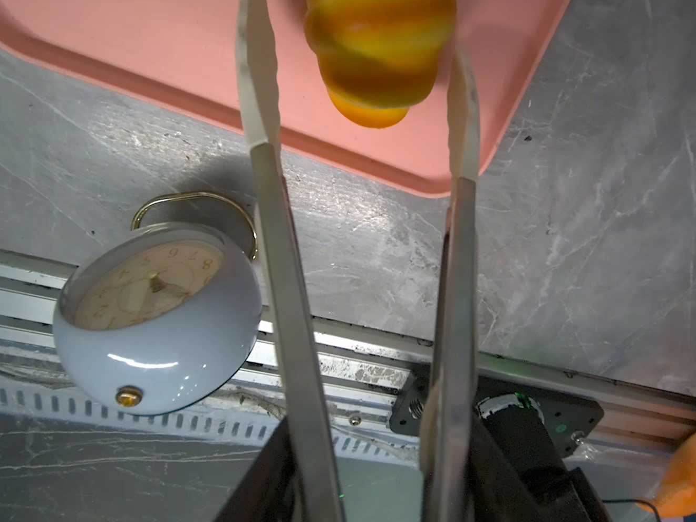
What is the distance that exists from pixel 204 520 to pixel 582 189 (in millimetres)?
434

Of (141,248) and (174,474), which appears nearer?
(141,248)

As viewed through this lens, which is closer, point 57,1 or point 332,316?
point 57,1

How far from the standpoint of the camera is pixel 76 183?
0.215 m

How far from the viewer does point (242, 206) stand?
225 millimetres

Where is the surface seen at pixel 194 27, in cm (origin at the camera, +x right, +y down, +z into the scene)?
(-7.5, -10.8, 17.3)

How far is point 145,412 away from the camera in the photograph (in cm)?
17.0

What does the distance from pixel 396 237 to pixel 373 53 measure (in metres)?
0.121

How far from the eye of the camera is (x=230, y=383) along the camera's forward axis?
0.294 metres

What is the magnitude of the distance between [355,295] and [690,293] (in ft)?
0.907

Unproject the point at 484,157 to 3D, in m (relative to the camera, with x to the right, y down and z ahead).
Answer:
(0.082, -0.058, 0.201)

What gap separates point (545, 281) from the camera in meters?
0.262

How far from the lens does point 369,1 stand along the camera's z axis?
13.0cm

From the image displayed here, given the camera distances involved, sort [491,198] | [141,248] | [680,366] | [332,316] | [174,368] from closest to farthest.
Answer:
[174,368] < [141,248] < [491,198] < [332,316] < [680,366]

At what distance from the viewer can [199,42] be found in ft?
0.577

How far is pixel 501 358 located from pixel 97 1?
1.129 ft

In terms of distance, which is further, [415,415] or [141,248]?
[415,415]

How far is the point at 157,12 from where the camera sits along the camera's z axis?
6.66 inches

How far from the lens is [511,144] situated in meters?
0.209

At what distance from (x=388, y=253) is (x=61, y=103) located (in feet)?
0.655

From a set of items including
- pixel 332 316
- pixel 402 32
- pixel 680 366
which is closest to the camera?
pixel 402 32

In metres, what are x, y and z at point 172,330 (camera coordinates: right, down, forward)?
(-0.071, 0.026, 0.156)

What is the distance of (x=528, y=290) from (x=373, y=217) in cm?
13.5
